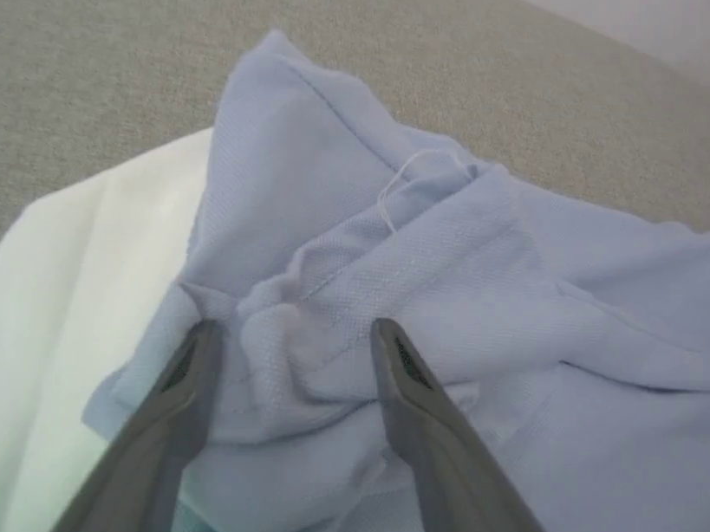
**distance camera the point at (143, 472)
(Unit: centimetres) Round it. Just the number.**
6

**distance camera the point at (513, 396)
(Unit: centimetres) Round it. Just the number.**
14

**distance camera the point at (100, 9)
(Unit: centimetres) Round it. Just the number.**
18

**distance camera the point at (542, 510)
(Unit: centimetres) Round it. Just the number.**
15

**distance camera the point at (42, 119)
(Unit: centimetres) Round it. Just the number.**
14

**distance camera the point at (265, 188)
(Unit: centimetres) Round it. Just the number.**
11

